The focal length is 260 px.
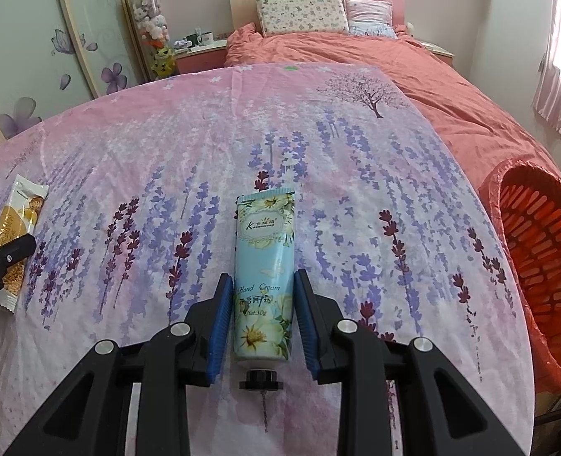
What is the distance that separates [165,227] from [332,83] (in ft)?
0.850

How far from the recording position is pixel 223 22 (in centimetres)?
150.8

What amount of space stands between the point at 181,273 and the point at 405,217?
14.0 cm

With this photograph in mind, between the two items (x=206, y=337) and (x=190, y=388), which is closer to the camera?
(x=206, y=337)

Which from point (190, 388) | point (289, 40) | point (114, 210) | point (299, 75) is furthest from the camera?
point (289, 40)

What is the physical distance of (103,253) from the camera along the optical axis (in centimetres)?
14.1

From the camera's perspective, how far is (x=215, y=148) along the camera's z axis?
0.200 meters

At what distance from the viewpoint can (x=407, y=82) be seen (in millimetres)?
902

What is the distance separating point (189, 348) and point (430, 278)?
0.126 m

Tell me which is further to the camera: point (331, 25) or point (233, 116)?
point (331, 25)

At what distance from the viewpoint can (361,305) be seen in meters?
0.119

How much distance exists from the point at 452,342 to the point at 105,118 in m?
0.434

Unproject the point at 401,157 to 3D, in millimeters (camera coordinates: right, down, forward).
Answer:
(99, -56, 186)

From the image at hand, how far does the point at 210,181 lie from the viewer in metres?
0.176

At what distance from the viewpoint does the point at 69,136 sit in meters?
0.261

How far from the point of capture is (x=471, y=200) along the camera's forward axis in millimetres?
157

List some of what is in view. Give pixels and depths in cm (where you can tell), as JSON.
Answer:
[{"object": "light-blue hand cream tube", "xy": [265, 275], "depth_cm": 10.5}, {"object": "orange slatted basket", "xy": [547, 250]}]

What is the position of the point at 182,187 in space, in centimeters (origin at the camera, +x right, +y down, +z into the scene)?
(-7.1, -2.9, 17.4)
